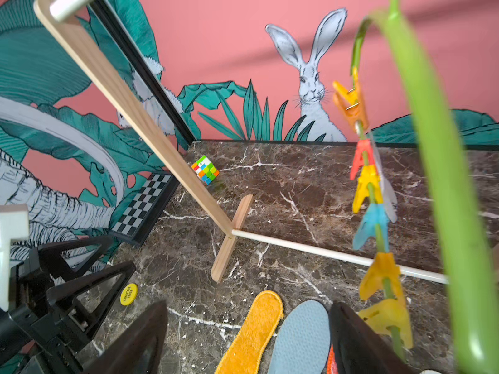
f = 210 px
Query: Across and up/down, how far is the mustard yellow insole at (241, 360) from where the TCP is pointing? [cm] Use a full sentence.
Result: For a straight-on approach to the mustard yellow insole at (241, 360), shift the end effector 0.9 centimetres to the left and 32.3 centimetres down.
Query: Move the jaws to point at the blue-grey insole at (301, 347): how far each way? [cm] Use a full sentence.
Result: Lining up the fingers on the blue-grey insole at (301, 347) means moving them 9.3 centimetres to the right and 28.7 centimetres down.
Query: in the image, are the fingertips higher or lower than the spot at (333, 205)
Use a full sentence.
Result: The fingertips are lower in the image.
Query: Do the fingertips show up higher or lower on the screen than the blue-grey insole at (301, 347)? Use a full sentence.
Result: The fingertips are higher in the picture.
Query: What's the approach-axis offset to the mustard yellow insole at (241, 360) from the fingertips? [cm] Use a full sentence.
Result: The forward distance from the fingertips along the gripper's pointing direction to the mustard yellow insole at (241, 360) is 14.4 centimetres.
